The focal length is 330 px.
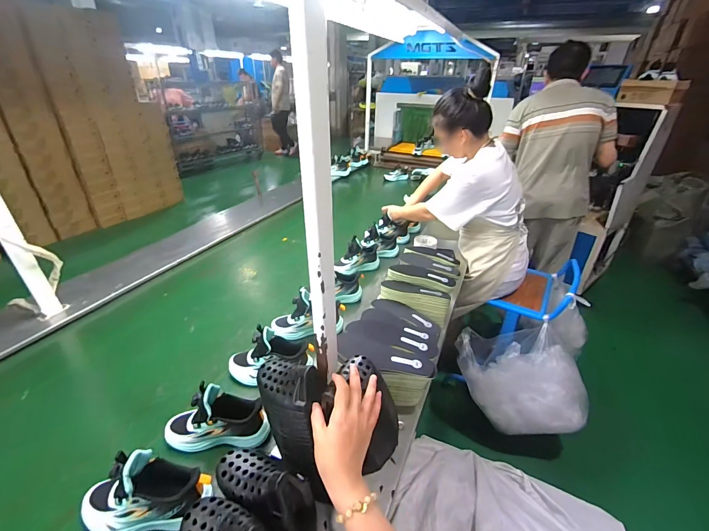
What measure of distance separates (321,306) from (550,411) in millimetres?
1052

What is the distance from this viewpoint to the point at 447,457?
922 mm

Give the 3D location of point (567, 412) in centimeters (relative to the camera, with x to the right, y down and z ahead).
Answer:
(71.6, 49.7, 111.1)

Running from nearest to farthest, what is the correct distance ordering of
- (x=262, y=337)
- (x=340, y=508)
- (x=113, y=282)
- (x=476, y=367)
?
1. (x=340, y=508)
2. (x=262, y=337)
3. (x=113, y=282)
4. (x=476, y=367)

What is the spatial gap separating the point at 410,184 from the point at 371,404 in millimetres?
2008

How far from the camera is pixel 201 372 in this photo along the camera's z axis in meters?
0.810

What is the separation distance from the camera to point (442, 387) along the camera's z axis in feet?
4.884

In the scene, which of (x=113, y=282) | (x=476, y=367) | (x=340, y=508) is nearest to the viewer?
(x=340, y=508)

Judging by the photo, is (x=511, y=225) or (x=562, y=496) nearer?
(x=562, y=496)

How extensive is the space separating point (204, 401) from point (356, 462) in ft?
1.026

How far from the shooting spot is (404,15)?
2079 millimetres

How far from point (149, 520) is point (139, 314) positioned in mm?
644

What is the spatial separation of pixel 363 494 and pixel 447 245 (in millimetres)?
1305

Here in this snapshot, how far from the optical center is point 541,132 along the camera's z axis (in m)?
1.541

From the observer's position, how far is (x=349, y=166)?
91.71 inches

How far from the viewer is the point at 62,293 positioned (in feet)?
3.279

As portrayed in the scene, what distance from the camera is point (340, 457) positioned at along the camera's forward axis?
434 mm

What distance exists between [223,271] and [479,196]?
93.8cm

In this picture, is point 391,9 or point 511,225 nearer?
point 511,225

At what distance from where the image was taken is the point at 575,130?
4.764 ft

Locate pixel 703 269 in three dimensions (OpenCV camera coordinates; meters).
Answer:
(1.900, 0.024, 1.797)

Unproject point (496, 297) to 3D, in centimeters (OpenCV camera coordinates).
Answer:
(54.3, 12.1, 126.6)

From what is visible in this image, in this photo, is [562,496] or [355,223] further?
[355,223]
